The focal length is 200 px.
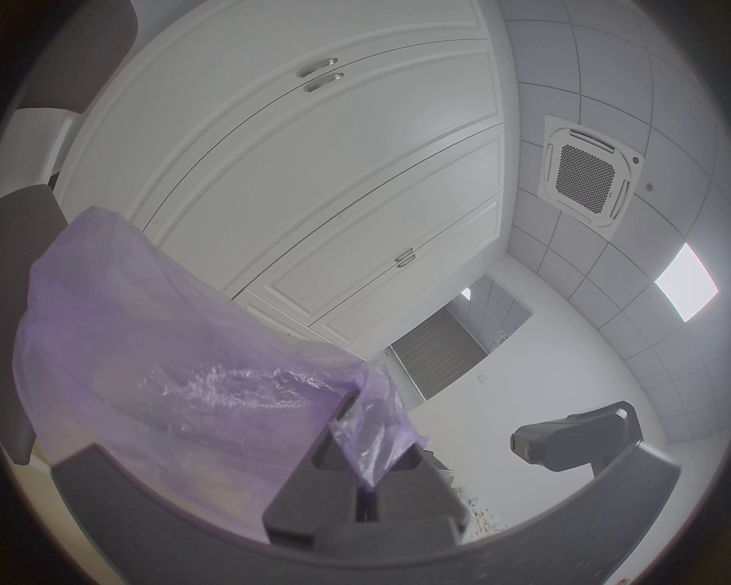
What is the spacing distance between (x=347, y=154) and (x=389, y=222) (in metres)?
0.316

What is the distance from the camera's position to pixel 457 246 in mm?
1079

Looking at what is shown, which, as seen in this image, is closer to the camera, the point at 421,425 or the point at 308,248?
the point at 308,248

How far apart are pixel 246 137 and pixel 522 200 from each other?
2.660 m

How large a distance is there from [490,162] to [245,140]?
1018mm

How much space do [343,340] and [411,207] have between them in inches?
33.75

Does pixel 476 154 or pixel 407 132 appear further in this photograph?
pixel 476 154

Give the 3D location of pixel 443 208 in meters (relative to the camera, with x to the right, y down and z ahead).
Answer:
(0.365, -0.391, 0.838)

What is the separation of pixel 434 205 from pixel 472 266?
1.906 meters

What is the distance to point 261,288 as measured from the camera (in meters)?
0.713

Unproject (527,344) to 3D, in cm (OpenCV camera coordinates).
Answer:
(199.6, 63.6, 195.6)

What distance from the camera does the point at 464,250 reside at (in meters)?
1.135

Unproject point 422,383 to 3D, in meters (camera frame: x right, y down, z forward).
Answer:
(1.898, 3.029, 6.086)

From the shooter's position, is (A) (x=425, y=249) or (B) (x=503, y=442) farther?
(B) (x=503, y=442)

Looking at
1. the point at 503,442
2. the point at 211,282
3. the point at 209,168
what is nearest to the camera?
the point at 209,168

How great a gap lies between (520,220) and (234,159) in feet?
9.414

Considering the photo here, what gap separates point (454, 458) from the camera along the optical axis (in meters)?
1.725

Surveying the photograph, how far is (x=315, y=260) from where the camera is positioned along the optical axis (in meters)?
0.745

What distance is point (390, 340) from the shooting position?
8.951ft

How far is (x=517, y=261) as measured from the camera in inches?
96.94

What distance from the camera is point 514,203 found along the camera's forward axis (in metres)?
1.906

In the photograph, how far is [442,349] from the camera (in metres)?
6.330

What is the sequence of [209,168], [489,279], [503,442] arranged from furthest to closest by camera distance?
[489,279] > [503,442] > [209,168]
